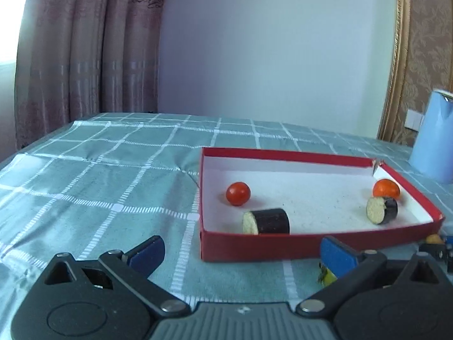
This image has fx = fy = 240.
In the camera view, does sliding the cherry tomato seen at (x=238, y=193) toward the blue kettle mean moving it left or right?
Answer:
right
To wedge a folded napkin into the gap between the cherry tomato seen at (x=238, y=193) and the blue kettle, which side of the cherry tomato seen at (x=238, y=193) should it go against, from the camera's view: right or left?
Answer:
right
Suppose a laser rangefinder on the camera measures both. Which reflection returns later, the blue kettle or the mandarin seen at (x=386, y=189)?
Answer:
the blue kettle
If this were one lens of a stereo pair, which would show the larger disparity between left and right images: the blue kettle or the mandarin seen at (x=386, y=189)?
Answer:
the mandarin
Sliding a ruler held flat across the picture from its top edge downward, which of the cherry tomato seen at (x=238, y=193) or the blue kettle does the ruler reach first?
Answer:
the blue kettle
